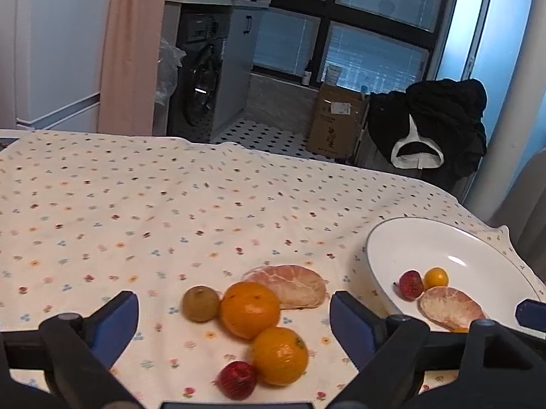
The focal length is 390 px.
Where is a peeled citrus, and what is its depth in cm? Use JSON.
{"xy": [287, 285], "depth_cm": 30.9}
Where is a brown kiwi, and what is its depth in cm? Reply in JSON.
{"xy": [202, 303], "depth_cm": 27.0}
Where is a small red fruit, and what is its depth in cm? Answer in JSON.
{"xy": [237, 379], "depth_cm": 22.2}
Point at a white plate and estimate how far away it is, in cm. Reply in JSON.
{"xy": [450, 243], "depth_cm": 38.9}
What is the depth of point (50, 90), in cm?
91.7
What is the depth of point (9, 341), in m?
0.08
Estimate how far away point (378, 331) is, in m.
0.10
